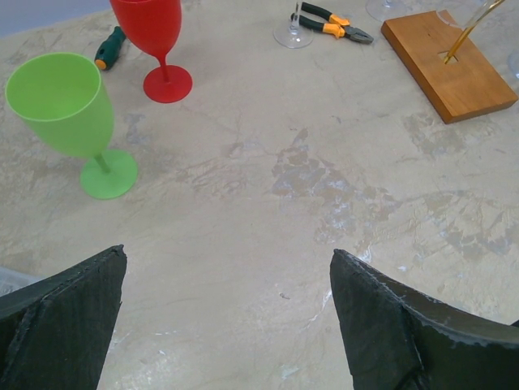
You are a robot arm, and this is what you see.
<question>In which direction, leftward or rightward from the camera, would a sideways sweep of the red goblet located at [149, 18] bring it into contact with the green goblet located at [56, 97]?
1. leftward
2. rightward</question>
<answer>1.</answer>
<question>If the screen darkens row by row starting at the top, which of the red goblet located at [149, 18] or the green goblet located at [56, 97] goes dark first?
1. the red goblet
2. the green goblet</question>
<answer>1.</answer>
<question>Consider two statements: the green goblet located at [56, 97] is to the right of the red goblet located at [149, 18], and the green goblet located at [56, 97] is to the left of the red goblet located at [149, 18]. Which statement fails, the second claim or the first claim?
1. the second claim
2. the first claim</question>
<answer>2.</answer>
